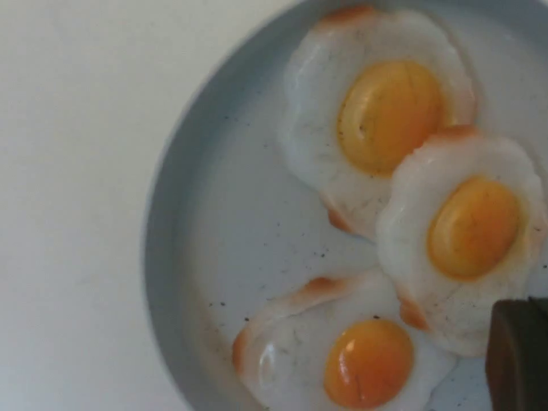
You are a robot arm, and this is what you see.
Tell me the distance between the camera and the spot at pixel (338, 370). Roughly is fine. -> 19 centimetres
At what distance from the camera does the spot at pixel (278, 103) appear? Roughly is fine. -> 17 centimetres
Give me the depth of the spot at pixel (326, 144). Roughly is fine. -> 18 centimetres
